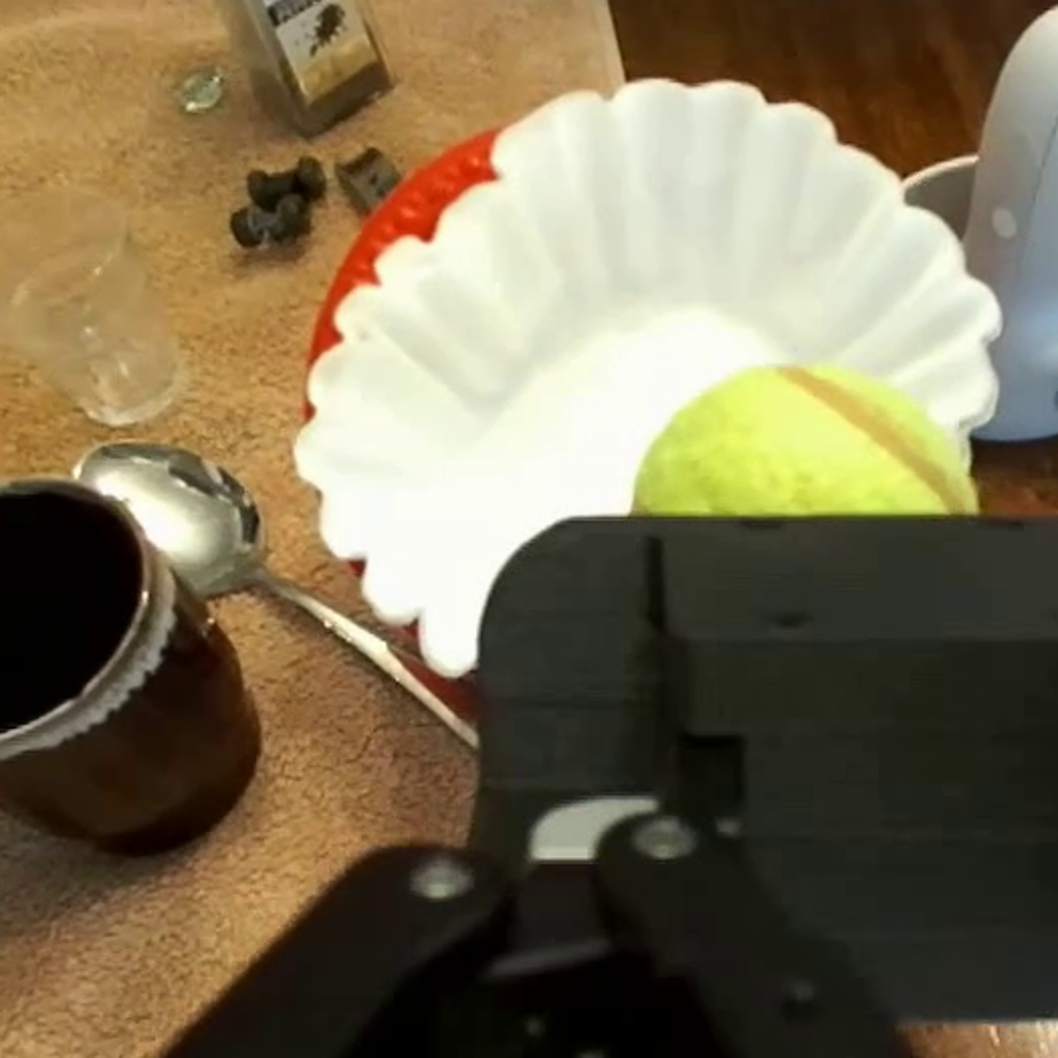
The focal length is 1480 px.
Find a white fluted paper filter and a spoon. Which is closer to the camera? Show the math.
White fluted paper filter: pixel (687, 245), depth ≈ 36.5 cm
Spoon: pixel (192, 507), depth ≈ 43.7 cm
Comparison: 36.5 < 43.7
Closer to the camera: white fluted paper filter
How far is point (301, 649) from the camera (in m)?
0.423
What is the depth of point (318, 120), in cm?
52.9
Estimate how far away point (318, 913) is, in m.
0.113
